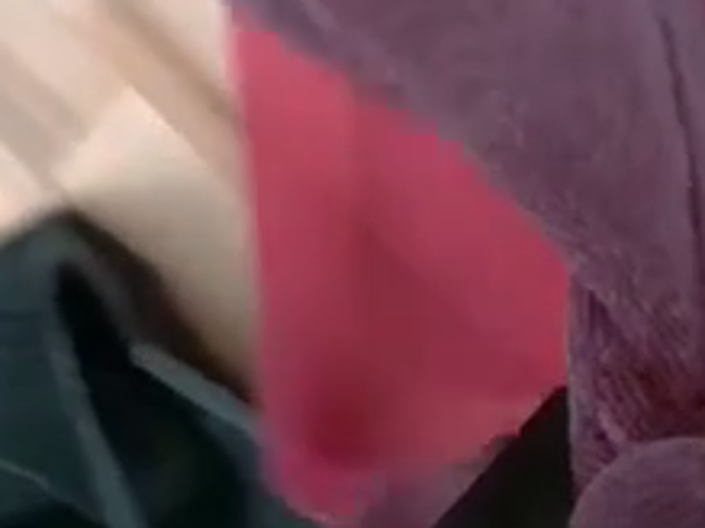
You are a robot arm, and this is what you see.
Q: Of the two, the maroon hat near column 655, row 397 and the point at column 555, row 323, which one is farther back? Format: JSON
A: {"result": "point at column 555, row 323"}
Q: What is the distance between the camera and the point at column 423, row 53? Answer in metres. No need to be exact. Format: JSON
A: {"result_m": 0.11}
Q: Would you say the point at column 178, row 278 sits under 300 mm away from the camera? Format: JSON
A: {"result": false}
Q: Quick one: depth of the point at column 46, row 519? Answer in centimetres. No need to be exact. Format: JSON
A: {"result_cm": 36}
